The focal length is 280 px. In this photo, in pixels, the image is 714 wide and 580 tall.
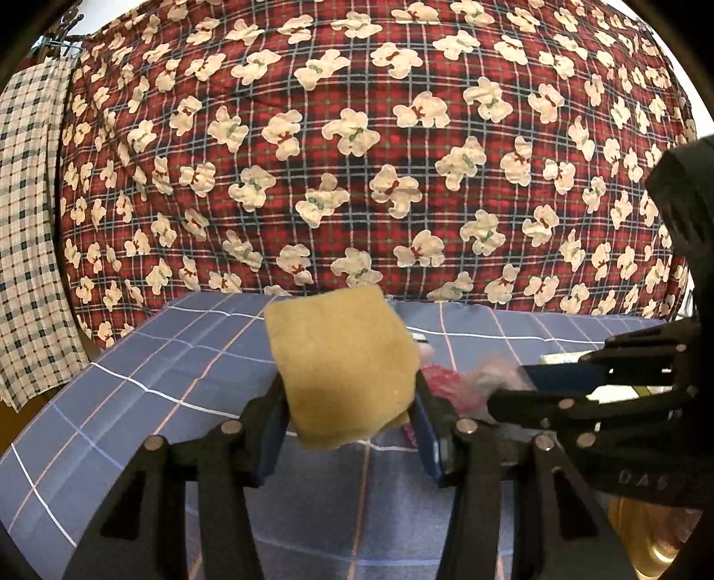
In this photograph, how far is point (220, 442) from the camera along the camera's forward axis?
6.7 cm

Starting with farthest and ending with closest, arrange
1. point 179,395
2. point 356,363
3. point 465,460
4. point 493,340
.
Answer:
point 493,340, point 179,395, point 356,363, point 465,460

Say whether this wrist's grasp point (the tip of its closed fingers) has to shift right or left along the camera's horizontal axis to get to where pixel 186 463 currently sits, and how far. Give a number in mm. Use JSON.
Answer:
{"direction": "left", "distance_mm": 49}

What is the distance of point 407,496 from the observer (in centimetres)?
14.4

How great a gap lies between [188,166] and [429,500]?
518 mm

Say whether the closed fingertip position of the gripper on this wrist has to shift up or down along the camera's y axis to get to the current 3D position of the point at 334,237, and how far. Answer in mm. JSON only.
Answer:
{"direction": "up", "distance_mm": 133}

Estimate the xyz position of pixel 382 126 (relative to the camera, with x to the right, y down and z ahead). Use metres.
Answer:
(0.044, -0.238, 0.304)

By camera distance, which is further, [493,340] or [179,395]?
[493,340]

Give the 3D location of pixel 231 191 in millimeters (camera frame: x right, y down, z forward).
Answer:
(-179, -174, 363)

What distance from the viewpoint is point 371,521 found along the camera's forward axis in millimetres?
128

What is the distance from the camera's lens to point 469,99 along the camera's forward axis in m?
0.271

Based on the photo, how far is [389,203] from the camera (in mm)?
357

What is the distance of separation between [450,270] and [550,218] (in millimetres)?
199

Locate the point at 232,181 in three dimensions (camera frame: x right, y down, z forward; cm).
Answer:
(-17.8, -18.8, 35.8)

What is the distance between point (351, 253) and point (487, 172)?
23.7 cm

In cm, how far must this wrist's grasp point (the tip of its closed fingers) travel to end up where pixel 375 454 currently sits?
9.1

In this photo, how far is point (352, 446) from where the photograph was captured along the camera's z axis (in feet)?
0.606

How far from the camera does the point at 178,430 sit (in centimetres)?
18.0

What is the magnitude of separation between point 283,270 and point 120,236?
1.384ft

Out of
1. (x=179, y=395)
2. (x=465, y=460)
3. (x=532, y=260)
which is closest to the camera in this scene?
(x=465, y=460)

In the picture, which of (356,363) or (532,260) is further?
(532,260)

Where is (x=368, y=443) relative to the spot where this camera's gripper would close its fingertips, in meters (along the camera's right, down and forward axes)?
(0.015, 0.070, 0.057)

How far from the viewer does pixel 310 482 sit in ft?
0.507

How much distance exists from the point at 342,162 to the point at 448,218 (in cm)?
16.8

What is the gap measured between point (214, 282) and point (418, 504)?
1.587 feet

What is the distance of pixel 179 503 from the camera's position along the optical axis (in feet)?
0.171
